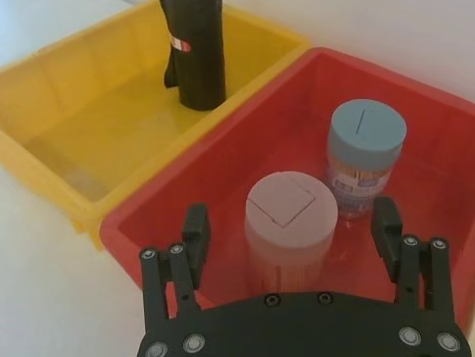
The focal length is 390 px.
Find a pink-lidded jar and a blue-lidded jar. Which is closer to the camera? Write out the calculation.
Pink-lidded jar: at (291, 225), depth ≈ 19.7 cm
Blue-lidded jar: at (364, 156), depth ≈ 24.1 cm
Compare the depths: 19.7 < 24.1
Answer: pink-lidded jar
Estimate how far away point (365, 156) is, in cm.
24.1
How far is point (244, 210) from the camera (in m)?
0.297
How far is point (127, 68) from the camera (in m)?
0.395
